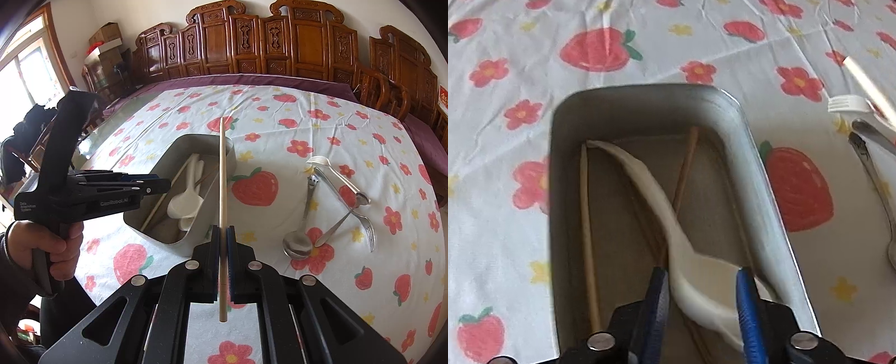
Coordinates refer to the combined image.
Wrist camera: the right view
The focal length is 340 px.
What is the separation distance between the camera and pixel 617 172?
24.2 centimetres

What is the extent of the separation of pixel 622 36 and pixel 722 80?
0.395 feet

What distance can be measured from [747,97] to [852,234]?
0.511 ft

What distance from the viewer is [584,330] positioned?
0.577ft

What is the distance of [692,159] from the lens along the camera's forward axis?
25.5 cm

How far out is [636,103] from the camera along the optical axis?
228mm

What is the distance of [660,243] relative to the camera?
217 mm

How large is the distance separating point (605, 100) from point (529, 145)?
7.8 centimetres

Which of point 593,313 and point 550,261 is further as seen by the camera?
point 593,313

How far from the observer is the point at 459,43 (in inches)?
12.52

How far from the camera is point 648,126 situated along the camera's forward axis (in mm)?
248

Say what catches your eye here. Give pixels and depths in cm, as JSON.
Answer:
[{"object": "grey metal tray", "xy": [759, 171], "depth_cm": 19.3}, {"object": "white spoon", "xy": [660, 199], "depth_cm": 22.0}]

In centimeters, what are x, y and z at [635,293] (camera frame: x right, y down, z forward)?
(-2.3, 6.7, 19.8)

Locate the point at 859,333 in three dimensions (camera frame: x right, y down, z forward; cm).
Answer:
(12.9, 10.6, 19.3)

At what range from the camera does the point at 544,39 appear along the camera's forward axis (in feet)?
1.07

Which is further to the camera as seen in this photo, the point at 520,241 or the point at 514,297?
the point at 520,241

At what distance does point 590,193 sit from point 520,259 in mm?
66
